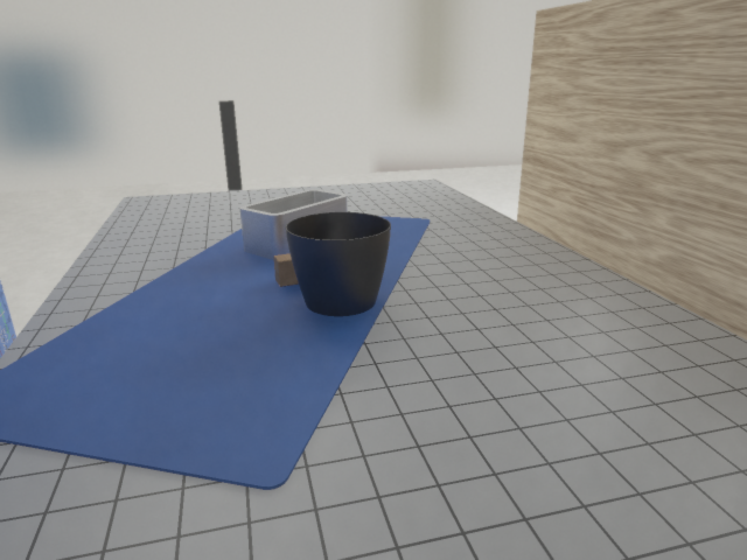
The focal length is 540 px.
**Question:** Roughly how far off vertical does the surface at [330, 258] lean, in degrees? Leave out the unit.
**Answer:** 7

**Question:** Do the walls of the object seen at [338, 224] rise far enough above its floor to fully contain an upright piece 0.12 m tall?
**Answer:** No.

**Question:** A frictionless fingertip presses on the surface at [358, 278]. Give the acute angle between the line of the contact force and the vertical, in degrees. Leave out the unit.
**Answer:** 79

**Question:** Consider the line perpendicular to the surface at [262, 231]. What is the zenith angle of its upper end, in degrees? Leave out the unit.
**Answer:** 90

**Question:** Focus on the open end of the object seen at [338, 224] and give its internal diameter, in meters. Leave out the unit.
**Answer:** 0.09

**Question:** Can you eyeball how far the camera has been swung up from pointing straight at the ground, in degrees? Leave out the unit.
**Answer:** 69

